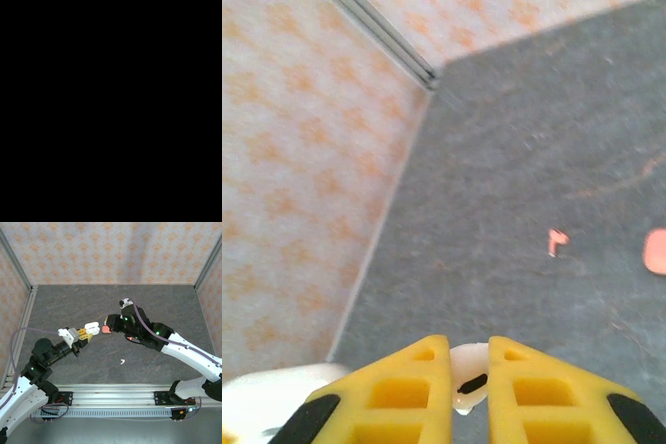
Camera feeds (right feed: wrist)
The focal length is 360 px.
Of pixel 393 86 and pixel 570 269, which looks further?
pixel 393 86

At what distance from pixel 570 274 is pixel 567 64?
0.33 metres

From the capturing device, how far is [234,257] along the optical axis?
0.61 metres

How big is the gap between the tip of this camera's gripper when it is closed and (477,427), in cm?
37.9

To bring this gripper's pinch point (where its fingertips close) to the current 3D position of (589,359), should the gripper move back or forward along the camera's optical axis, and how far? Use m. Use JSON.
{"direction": "forward", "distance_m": 0.266}

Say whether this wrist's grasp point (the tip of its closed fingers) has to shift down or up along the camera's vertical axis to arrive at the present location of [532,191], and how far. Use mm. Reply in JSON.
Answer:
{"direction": "up", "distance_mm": 77}

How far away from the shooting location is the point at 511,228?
0.49m

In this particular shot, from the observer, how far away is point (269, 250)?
642mm

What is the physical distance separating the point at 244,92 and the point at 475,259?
0.46 m

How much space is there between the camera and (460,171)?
0.60 metres

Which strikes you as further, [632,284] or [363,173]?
[363,173]

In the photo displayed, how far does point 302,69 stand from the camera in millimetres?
662

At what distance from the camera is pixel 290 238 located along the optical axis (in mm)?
666

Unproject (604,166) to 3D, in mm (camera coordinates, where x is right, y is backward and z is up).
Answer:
(198, -431, 69)

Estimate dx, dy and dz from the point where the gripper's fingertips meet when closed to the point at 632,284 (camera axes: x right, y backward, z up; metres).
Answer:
(0.187, -0.265, -0.030)

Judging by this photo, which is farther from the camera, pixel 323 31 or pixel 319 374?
pixel 323 31

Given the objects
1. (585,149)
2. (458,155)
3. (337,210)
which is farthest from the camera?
(337,210)

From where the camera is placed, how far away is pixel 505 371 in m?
0.07

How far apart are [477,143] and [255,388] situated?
1.719 ft

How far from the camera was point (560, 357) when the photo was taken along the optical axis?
14.95 inches

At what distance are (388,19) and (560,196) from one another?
54.0 centimetres

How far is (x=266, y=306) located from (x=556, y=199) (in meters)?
0.52

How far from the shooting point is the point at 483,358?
0.323 ft

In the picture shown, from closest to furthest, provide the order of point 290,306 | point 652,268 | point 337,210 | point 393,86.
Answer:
point 652,268 < point 290,306 < point 337,210 < point 393,86

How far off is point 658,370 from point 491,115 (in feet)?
1.47

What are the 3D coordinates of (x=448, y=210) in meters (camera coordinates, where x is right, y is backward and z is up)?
(0.008, -0.587, 0.019)

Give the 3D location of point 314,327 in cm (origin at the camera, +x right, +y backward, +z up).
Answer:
(-24.5, -70.4, -20.1)
